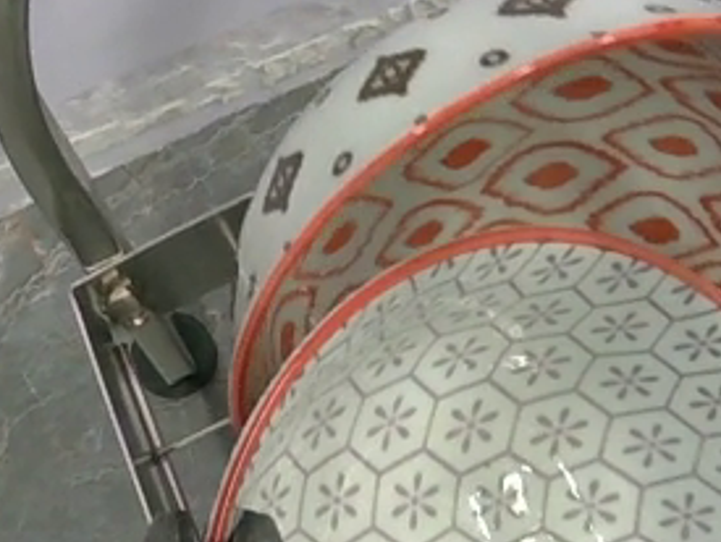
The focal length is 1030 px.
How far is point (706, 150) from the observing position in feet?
0.689

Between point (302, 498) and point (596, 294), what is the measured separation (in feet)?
0.194

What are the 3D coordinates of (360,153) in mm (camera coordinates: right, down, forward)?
(0, -16, 144)

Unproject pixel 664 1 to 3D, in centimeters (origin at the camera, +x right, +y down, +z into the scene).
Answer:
(4.0, -3.6, 14.8)

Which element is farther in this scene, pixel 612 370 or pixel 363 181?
pixel 612 370

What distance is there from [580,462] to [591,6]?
3.02 inches

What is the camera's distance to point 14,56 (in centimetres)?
15.6

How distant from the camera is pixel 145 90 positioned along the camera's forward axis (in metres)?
0.297

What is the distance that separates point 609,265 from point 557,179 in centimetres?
5.3

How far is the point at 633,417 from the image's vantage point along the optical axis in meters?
0.182

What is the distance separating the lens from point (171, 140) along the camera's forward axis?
1.024 feet

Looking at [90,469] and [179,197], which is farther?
[179,197]

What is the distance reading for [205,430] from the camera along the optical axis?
0.894 feet

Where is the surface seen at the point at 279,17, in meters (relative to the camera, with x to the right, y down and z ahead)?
(-0.024, -0.070, 0.296)

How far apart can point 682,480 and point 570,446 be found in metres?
0.020

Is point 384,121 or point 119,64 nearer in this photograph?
point 384,121

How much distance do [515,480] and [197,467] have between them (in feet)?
0.381

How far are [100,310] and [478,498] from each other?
0.092 meters

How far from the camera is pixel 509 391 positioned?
0.179m

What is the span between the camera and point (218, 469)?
269 millimetres

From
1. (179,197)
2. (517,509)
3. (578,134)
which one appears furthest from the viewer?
(179,197)

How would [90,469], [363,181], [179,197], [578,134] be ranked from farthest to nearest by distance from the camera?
[179,197]
[90,469]
[578,134]
[363,181]

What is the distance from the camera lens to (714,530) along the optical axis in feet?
0.587
